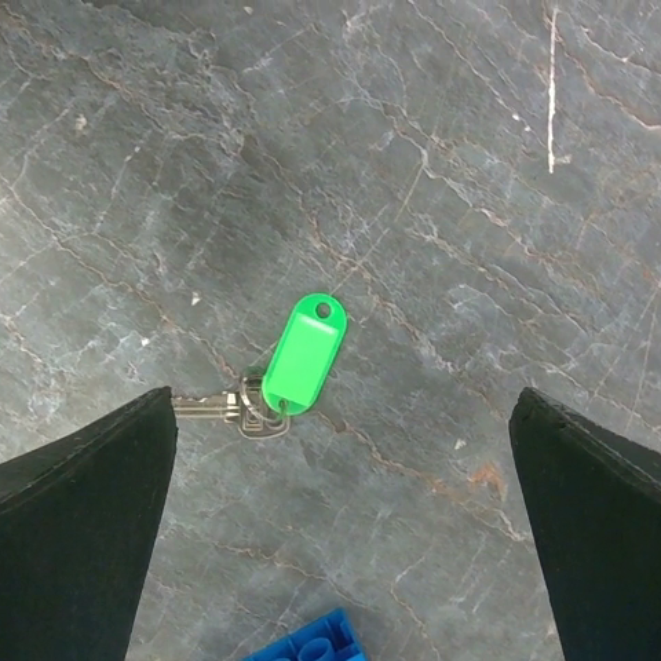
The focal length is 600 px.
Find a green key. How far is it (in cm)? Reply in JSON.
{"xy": [309, 343], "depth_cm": 22.7}
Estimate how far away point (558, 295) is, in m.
0.257
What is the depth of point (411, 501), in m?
0.246
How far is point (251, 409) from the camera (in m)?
0.227
